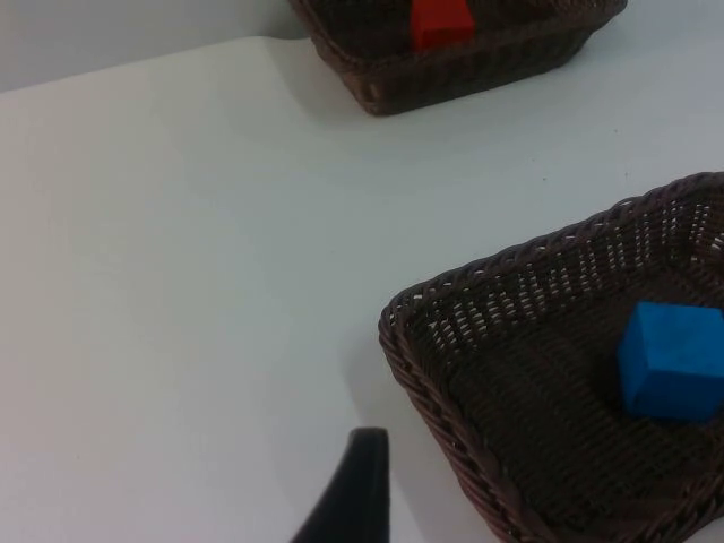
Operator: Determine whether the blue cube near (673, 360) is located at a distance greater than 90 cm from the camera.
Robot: No.
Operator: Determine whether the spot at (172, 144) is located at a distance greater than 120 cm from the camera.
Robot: No.
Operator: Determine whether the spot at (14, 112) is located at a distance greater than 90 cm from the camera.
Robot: No.
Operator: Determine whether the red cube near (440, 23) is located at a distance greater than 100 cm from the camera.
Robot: No.
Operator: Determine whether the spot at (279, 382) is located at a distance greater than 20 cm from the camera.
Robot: Yes.
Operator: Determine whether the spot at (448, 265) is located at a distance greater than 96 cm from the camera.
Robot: No.
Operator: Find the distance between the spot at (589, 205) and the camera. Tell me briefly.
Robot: Close to 56.9 cm.
